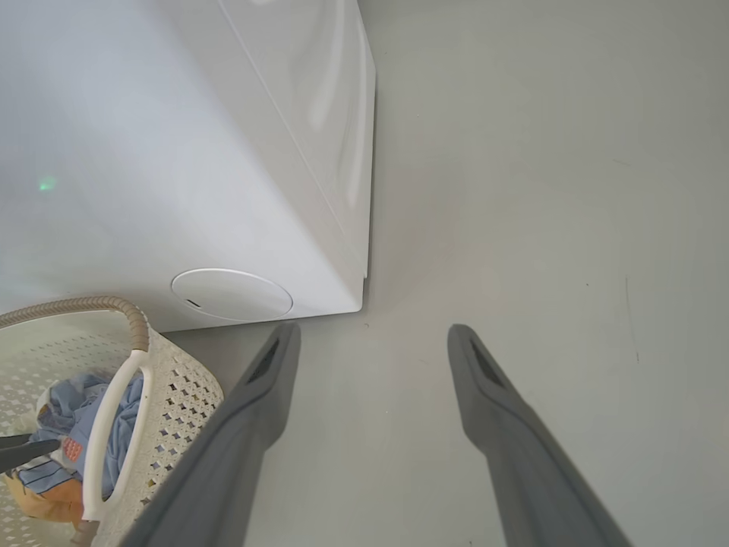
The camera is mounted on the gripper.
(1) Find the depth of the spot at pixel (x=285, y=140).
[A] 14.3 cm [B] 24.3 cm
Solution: B
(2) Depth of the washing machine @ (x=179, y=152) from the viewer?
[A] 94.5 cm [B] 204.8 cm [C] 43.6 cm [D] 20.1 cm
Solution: D
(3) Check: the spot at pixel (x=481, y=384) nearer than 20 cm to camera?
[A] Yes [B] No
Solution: A
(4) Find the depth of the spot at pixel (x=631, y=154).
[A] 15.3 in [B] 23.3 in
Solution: A
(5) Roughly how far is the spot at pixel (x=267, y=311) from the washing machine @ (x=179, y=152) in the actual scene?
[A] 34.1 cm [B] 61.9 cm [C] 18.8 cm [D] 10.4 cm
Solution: C
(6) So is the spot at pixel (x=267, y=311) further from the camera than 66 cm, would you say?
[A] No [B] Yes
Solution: A
